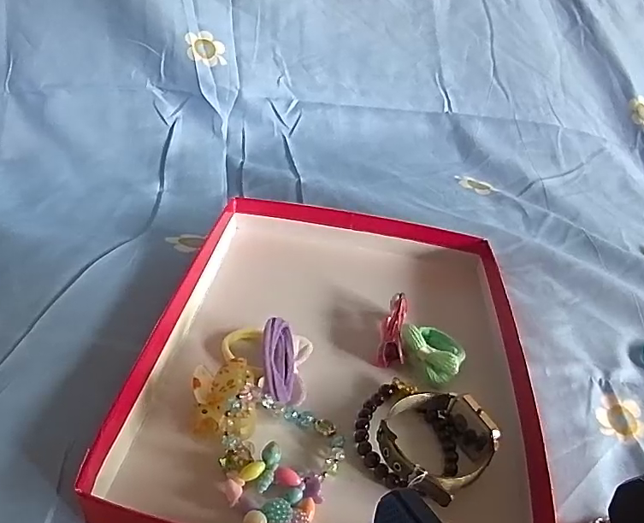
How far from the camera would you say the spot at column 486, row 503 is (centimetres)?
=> Depth: 23.3 cm.
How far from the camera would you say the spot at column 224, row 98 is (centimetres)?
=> Depth: 55.8 cm.
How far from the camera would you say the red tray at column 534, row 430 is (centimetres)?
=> Depth: 25.2 cm.
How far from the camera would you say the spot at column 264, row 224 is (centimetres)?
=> Depth: 42.6 cm.
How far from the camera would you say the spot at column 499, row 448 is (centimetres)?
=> Depth: 26.4 cm.
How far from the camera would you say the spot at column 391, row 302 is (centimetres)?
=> Depth: 34.4 cm.
